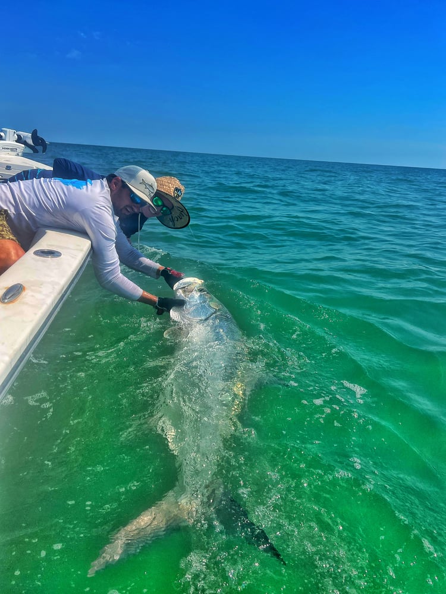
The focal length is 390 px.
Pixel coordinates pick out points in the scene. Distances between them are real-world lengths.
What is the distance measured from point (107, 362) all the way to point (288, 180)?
26.4 metres

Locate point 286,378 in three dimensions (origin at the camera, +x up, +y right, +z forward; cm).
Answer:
(-86, 67, 407)

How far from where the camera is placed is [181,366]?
4.01m

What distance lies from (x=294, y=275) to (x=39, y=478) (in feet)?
18.2

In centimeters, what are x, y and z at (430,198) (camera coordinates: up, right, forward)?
(564, 1181, 2200)

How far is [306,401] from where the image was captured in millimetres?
3764

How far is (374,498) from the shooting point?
111 inches

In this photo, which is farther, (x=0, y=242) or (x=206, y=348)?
(x=206, y=348)

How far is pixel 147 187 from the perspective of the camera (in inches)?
153

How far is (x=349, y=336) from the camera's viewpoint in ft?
16.8

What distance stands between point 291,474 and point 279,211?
12.1 metres

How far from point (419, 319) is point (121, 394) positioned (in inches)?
174

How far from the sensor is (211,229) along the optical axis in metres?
10.8

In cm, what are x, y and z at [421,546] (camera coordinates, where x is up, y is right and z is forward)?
(-163, 130, 251)

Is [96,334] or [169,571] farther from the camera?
[96,334]

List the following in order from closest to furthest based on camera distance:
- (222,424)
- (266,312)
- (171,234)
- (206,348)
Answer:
(222,424)
(206,348)
(266,312)
(171,234)

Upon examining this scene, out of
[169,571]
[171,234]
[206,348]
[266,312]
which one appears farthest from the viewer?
[171,234]

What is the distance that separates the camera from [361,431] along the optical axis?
11.3 feet

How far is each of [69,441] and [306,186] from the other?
2381cm

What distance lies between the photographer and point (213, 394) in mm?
3643

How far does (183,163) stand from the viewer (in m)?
41.9

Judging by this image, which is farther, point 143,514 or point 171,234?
point 171,234

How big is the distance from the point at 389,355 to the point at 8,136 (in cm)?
1064
